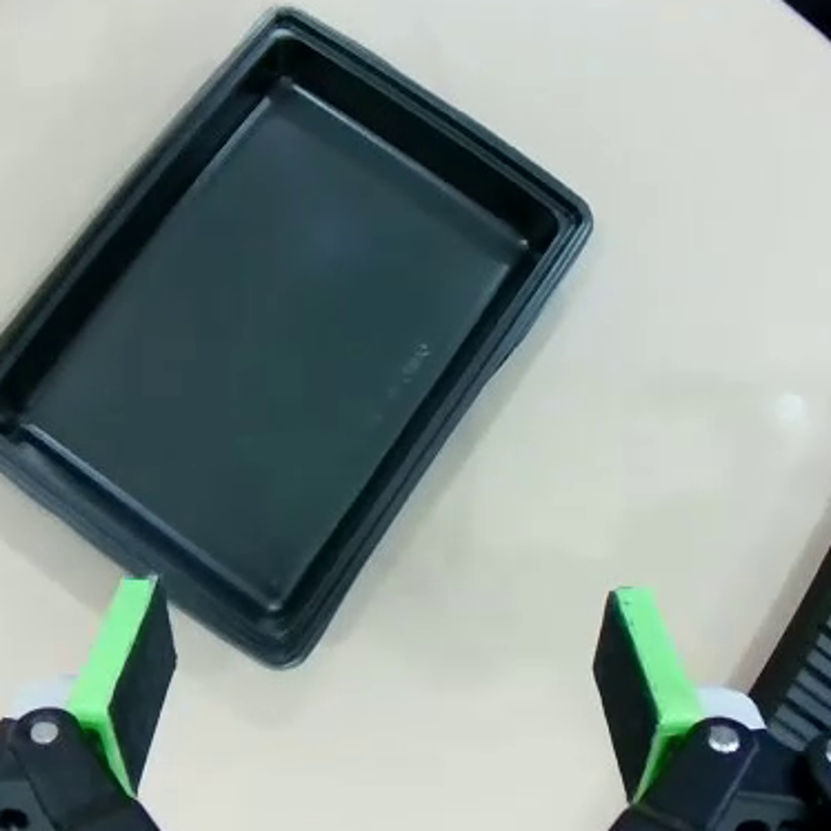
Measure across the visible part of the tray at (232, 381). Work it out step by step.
True size ≈ 13.3 cm
Opposite edges: (105, 211), (439, 443)
Size in the image = √((439 − 105)² + (443 − 211)²) = 407 px
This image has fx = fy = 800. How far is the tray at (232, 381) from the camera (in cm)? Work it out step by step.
Depth = focal length × true size / size in the image = 800 × 13.3 / 407 = 26.1 cm
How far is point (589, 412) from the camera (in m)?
0.289
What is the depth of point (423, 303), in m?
0.285
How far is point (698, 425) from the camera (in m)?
0.294
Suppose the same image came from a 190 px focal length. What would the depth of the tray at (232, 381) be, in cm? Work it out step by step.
Depth = focal length × true size / size in the image = 190 × 13.3 / 407 = 6.2 cm
